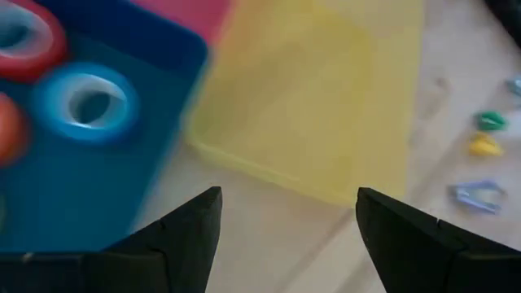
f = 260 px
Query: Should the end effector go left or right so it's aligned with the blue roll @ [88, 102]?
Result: It's left for the blue roll @ [88, 102].
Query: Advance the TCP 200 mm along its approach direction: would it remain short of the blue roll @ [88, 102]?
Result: No
